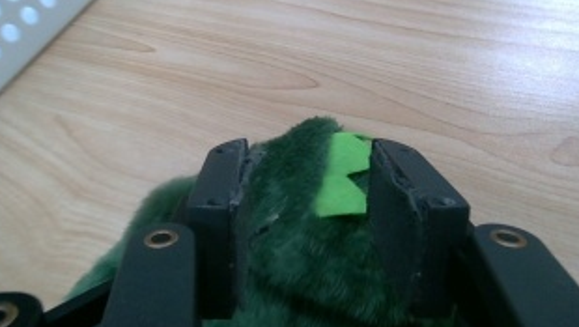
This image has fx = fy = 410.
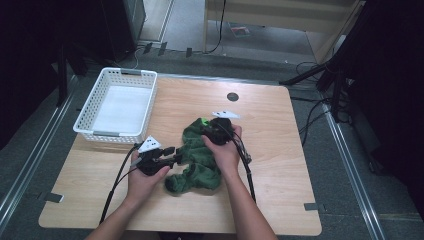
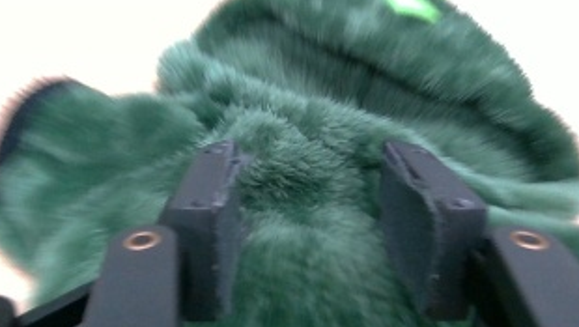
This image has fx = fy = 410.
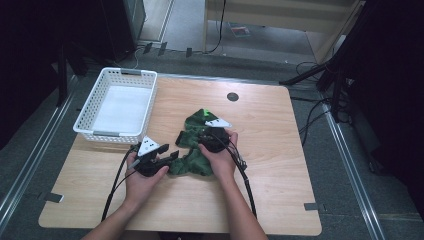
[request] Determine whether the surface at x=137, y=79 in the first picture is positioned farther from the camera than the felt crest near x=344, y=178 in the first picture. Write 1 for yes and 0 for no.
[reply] 1
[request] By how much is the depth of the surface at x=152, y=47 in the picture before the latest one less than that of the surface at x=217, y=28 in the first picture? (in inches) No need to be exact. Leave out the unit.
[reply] 2
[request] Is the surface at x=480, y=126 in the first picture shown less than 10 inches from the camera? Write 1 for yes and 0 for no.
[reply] 1
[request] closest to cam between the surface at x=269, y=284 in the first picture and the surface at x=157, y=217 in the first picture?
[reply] surface at x=269, y=284 in the first picture
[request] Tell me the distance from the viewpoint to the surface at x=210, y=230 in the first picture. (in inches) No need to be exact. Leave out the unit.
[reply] 3
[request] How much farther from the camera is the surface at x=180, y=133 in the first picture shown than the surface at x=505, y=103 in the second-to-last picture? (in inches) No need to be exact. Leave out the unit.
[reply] 3
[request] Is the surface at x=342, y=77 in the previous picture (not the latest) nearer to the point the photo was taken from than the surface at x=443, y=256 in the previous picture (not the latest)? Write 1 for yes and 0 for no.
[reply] 0
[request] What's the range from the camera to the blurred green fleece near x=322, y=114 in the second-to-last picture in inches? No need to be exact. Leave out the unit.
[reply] 4
